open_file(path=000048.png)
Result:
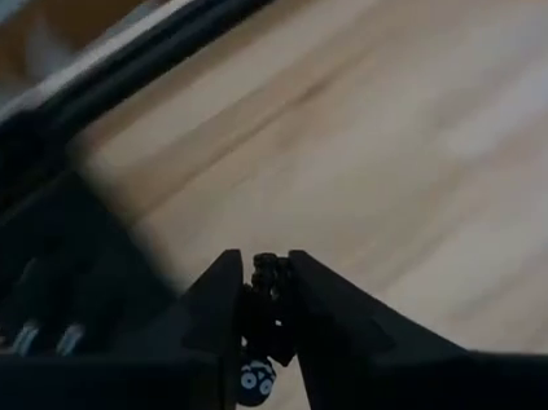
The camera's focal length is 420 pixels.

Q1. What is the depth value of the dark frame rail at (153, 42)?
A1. 0.239 metres.

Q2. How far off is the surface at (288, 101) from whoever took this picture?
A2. 0.255 metres.

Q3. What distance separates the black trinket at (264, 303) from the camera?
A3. 0.098 metres.

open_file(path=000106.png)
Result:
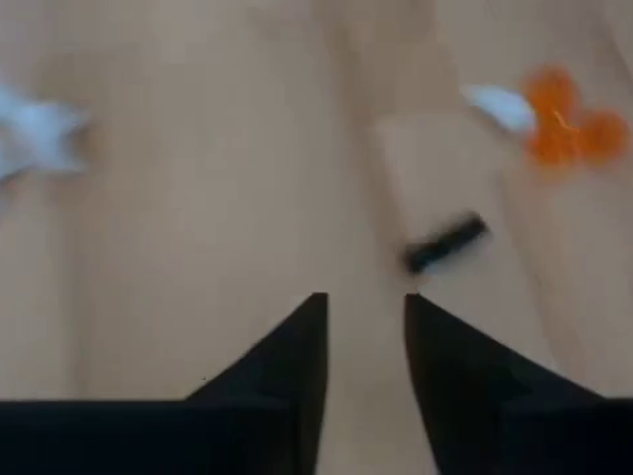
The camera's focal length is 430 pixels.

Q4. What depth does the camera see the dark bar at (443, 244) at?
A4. 0.182 metres.

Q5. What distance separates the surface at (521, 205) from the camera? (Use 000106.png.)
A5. 0.190 metres.

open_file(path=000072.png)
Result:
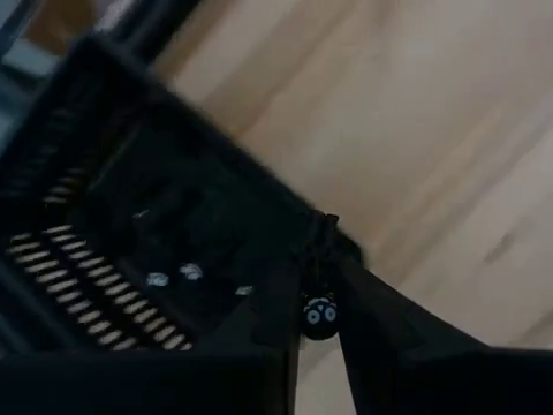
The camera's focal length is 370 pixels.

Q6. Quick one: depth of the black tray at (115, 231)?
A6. 0.209 metres.

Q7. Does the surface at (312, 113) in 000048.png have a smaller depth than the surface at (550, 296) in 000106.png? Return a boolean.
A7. False

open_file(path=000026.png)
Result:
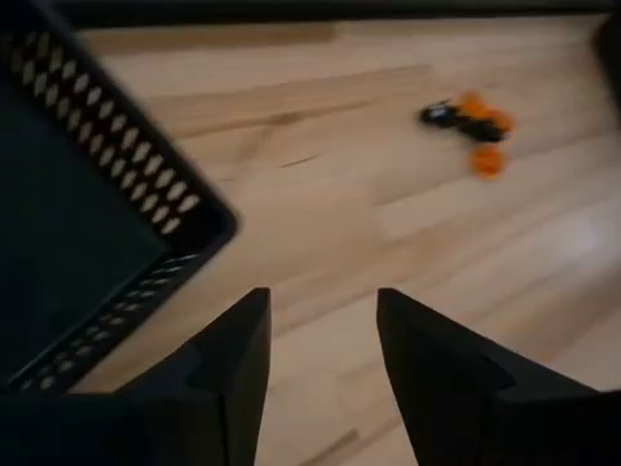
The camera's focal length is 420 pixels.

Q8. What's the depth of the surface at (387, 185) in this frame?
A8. 0.273 metres.

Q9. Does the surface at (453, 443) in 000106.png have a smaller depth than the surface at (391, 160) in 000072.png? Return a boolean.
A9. True

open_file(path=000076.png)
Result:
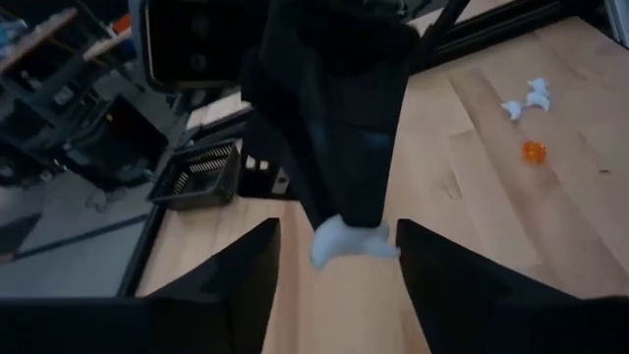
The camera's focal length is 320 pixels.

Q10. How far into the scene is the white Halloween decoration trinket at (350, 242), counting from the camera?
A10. 0.095 metres.

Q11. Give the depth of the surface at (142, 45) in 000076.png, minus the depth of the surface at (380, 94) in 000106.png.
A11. -0.068 metres.

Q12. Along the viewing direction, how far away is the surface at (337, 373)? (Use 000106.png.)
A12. 0.167 metres.

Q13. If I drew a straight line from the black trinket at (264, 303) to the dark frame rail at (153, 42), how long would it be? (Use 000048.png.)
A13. 0.197 metres.

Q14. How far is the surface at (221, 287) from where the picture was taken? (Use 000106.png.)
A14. 0.174 metres.

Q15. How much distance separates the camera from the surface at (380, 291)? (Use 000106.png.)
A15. 0.177 metres.

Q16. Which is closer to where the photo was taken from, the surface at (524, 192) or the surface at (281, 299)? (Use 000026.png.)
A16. The surface at (281, 299).

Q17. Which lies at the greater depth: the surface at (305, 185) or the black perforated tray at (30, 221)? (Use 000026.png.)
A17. The surface at (305, 185).

